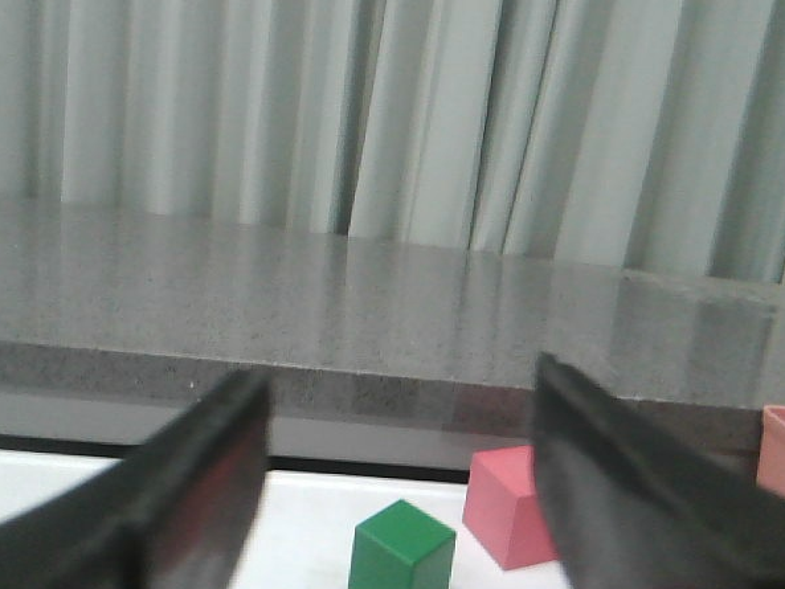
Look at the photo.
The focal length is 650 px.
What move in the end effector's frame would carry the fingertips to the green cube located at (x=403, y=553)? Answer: right 6 millimetres; down 237 millimetres; forward 215 millimetres
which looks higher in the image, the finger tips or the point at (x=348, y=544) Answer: the finger tips
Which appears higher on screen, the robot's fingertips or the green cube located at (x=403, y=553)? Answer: the robot's fingertips
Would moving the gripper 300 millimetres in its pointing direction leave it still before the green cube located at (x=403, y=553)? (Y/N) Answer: N
